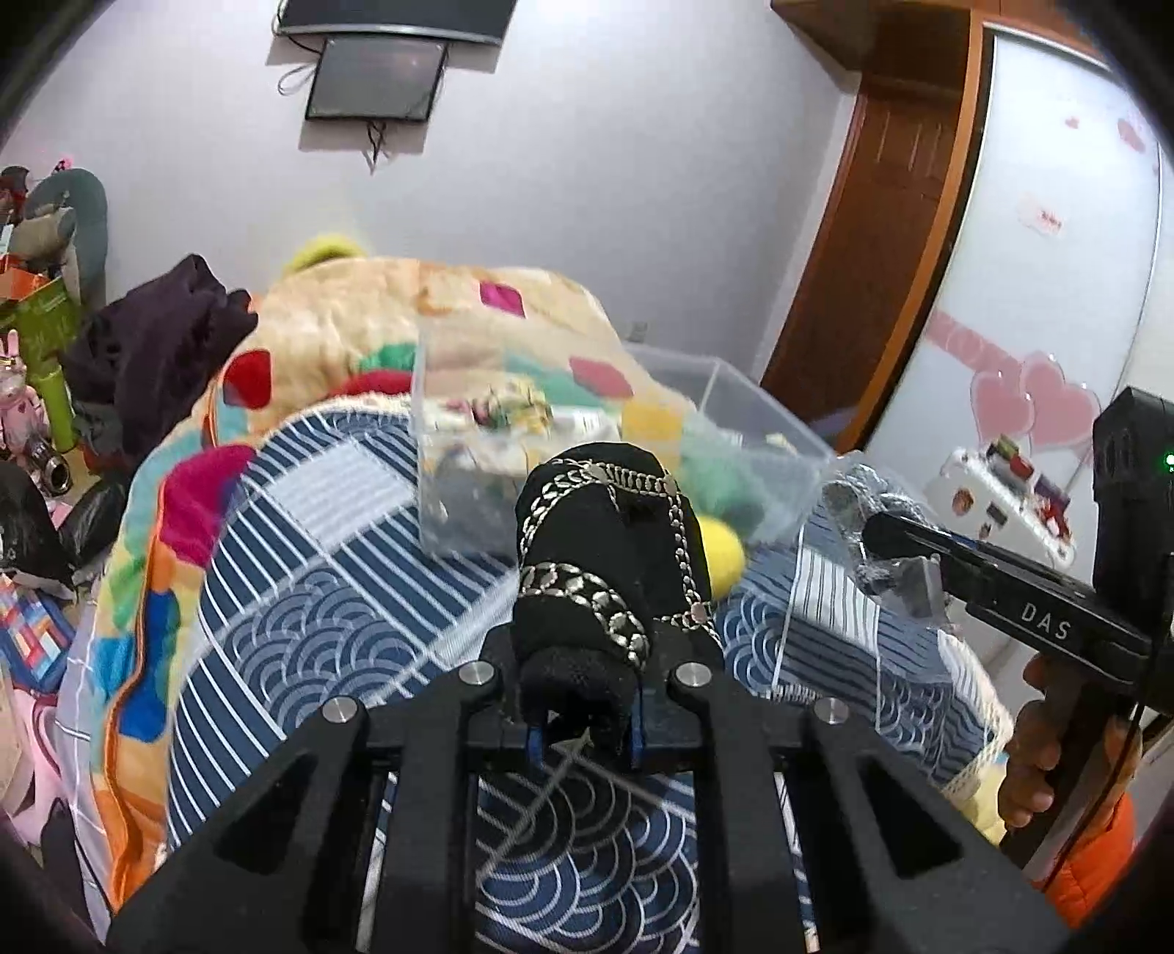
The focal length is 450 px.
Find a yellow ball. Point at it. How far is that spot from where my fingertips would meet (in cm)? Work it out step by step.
Where the fingertips would meet: at (587, 592), depth ≈ 13.1 cm
Yellow ball: at (723, 551), depth ≈ 22.3 cm
Forward = object depth - fingertip depth = 22.3 - 13.1 = 9.2 cm
Right of the fingertips ≈ 7.0 cm
Down from the fingertips ≈ 0.5 cm
Distance = sqrt(forward^2 + right^2 + down^2) = sqrt(9.2^2 + 7.0^2 + 0.5^2) = 11.6 cm
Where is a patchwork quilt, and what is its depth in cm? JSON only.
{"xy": [469, 309], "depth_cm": 68.1}
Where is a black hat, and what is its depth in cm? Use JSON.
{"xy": [613, 557], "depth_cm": 9.3}
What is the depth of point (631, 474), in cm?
14.2
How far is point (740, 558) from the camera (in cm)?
22.6
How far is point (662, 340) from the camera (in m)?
2.01
